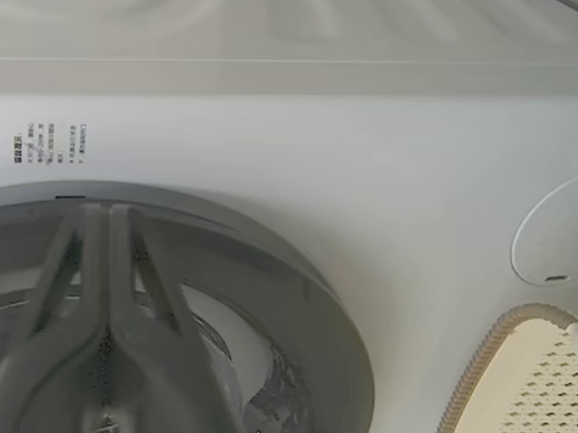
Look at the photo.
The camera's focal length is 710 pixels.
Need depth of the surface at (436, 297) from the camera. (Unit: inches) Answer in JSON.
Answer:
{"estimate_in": 22.9}
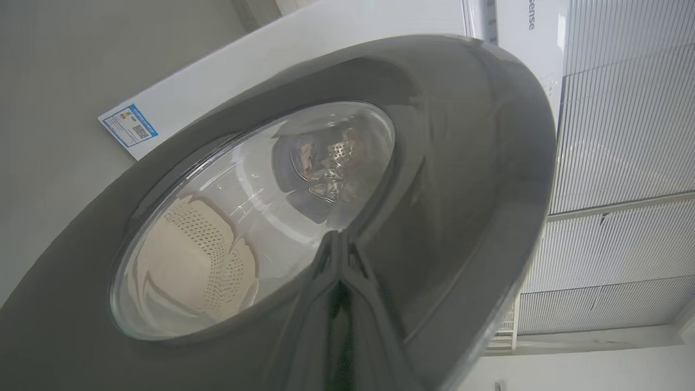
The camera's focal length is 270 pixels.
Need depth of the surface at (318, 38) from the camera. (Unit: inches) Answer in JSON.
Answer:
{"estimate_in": 14.2}
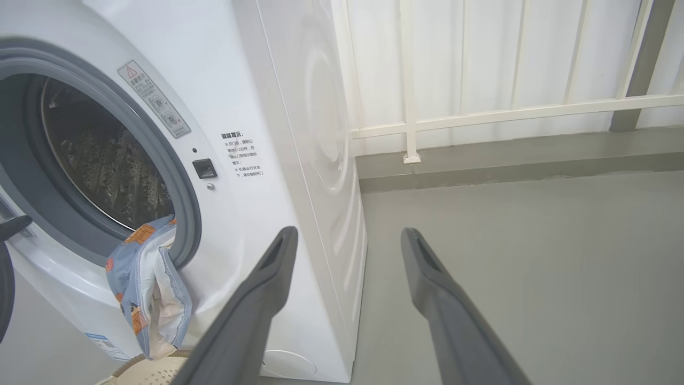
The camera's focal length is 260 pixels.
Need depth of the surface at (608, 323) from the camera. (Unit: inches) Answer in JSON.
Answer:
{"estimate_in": 17.7}
